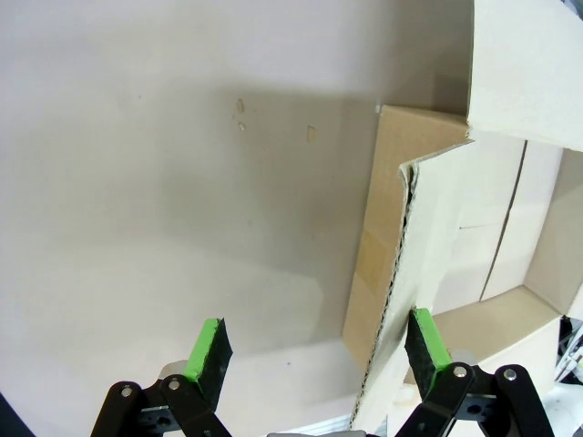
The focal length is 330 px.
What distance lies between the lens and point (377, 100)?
0.251 m

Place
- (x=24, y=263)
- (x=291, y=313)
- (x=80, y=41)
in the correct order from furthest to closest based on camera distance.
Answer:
(x=291, y=313) > (x=24, y=263) > (x=80, y=41)

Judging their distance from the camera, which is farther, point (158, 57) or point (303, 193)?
point (303, 193)

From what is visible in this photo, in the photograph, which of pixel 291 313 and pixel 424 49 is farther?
pixel 291 313

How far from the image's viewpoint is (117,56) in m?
0.181

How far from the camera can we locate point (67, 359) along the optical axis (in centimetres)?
26.0

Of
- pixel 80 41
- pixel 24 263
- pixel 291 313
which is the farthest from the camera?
pixel 291 313

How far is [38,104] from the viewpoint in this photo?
0.567 ft

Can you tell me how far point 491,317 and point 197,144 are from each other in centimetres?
42.1

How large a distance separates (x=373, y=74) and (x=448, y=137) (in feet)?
0.298

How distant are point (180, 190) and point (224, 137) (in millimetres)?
51

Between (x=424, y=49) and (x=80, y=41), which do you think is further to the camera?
(x=424, y=49)

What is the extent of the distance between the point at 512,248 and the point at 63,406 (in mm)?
622

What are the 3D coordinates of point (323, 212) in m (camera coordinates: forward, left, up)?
(0.279, -0.027, 0.009)

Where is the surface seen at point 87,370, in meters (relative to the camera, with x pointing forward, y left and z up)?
(0.272, 0.210, -0.151)

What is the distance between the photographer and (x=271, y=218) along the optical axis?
26.6cm

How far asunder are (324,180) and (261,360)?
0.658ft

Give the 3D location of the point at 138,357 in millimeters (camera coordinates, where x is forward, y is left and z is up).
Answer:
(283, 151, -132)

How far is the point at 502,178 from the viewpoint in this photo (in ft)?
1.092

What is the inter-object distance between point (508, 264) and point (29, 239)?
56.7 cm

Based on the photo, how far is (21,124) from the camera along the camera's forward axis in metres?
0.173

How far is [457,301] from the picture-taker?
15.59 inches

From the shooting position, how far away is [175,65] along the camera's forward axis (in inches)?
7.73
